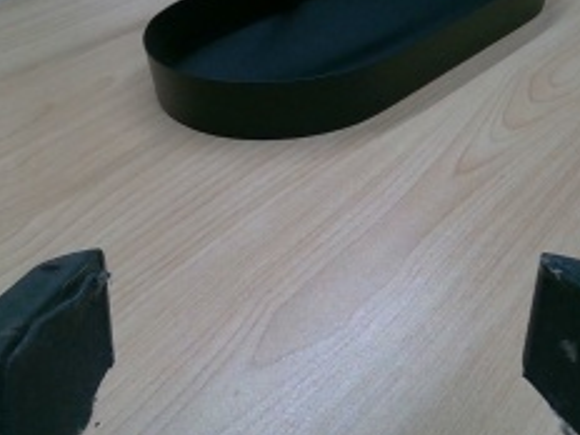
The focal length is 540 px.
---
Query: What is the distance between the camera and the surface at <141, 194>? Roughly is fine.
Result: Around 244 mm.
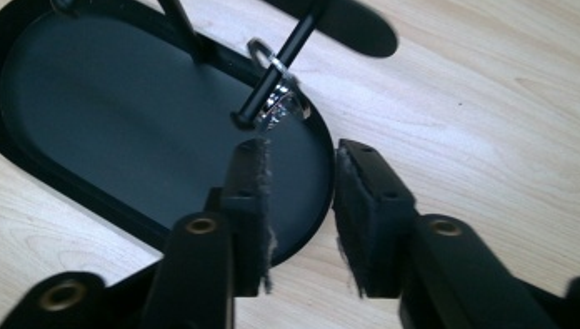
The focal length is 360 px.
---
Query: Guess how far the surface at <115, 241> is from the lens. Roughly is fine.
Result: Around 284 mm.
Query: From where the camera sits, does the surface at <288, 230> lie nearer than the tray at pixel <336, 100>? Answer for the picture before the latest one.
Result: Yes.
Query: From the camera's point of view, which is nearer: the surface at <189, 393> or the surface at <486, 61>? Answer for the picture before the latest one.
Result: The surface at <189, 393>.
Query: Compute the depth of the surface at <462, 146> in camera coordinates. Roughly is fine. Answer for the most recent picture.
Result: Around 299 mm.
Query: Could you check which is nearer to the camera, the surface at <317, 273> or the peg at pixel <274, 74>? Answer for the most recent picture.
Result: The peg at pixel <274, 74>.
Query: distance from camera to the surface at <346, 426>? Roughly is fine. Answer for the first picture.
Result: Around 151 mm.
